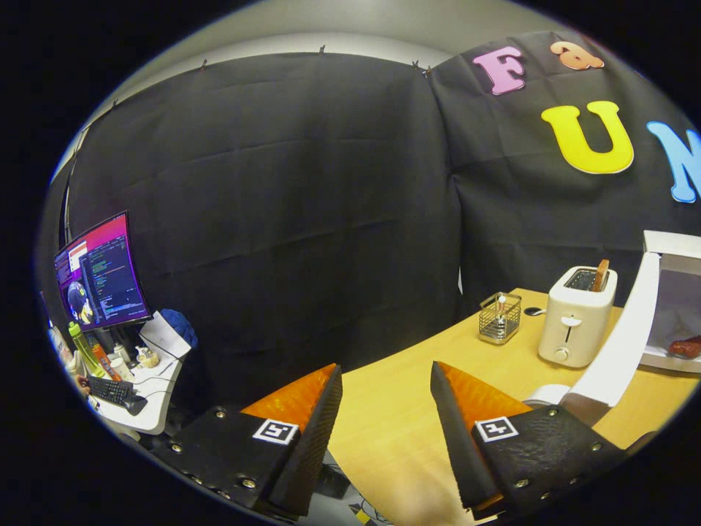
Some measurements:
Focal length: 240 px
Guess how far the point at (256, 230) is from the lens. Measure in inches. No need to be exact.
26 inches
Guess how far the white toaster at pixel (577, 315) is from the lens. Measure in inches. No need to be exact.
9 inches
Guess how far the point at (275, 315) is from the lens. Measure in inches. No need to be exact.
28 inches
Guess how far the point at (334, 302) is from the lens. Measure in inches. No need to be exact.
30 inches
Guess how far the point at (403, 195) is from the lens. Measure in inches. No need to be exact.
31 inches
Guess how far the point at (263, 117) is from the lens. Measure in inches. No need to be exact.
24 inches
